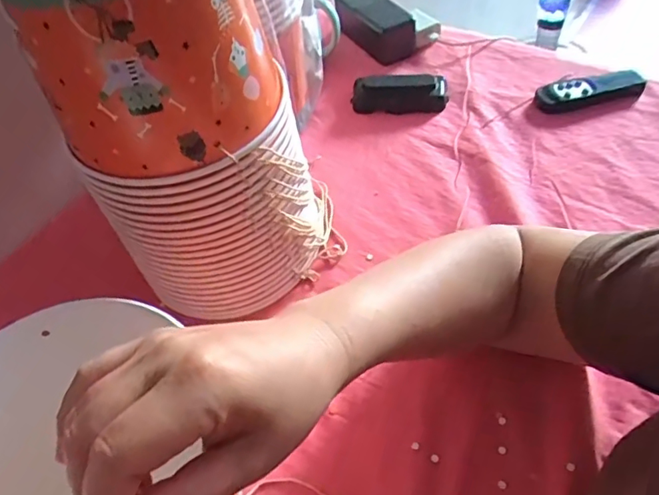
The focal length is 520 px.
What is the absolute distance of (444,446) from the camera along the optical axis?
362 millimetres

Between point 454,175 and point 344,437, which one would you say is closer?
point 344,437

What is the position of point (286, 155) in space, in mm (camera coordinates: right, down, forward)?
(-31, -66, 371)

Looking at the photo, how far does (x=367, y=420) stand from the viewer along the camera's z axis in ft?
1.23

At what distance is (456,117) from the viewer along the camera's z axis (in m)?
0.59

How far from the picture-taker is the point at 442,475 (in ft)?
1.16

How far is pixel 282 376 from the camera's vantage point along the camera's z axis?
0.21 meters

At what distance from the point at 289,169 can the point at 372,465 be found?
8.49 inches

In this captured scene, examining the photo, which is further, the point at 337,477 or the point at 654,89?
the point at 654,89

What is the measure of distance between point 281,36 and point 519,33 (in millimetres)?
1270

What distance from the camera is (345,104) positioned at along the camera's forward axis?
24.51 inches

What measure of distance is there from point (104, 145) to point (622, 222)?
431mm

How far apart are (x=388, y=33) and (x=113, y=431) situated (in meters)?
0.61

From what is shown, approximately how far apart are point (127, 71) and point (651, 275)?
0.30m

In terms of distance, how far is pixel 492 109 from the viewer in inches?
23.22

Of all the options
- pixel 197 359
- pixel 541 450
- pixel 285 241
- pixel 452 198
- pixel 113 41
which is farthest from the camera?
pixel 452 198

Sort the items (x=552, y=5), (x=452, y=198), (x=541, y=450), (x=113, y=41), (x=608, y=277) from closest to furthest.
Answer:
(x=113, y=41) < (x=608, y=277) < (x=541, y=450) < (x=452, y=198) < (x=552, y=5)

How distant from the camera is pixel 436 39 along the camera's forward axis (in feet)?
2.27

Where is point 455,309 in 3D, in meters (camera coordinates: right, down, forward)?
(0.076, 0.037, 0.316)

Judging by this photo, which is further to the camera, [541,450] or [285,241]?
[285,241]

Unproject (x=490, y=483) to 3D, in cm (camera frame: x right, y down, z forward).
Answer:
(10.7, 15.7, 34.8)

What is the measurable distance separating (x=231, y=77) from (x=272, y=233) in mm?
130

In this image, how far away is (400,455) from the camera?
0.36m
